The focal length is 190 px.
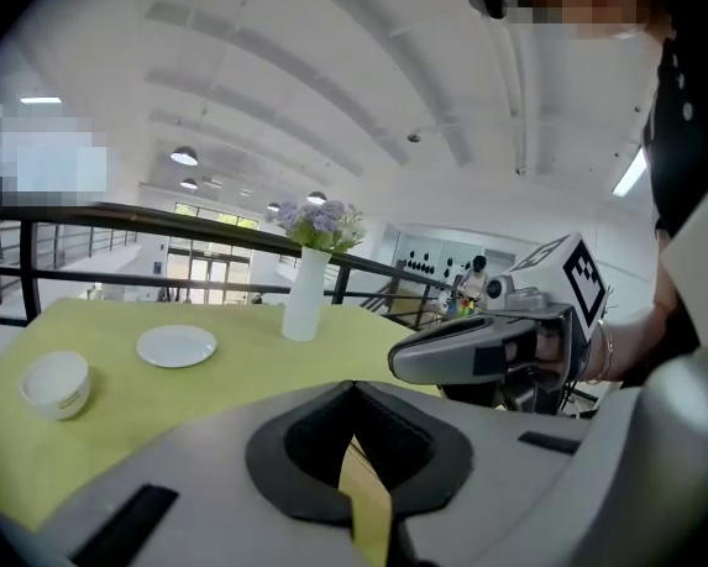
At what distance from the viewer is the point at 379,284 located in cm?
364.2

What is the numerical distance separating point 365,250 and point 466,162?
10.229 feet

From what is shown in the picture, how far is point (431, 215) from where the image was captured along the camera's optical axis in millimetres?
3632

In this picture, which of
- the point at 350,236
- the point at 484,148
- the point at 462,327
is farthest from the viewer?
the point at 484,148

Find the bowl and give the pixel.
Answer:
(56,383)

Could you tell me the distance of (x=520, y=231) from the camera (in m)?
2.531

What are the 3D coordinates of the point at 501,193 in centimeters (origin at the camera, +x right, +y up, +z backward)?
(267.7, 165.9, -269.7)

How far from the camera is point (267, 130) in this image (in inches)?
120.49

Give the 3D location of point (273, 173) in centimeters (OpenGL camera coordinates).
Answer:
(-211.7, 291.9, -431.2)

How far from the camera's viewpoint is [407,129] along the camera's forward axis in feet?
9.026

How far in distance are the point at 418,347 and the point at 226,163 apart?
5521 millimetres

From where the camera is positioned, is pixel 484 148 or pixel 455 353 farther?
pixel 484 148

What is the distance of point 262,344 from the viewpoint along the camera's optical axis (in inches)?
15.04

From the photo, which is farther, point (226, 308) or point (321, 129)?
point (321, 129)

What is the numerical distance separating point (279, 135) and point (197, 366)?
466.8 centimetres

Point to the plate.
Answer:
[177, 344]

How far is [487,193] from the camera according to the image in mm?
2862

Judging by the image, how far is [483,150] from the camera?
2.449m

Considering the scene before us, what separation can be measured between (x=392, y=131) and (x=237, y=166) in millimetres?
3682
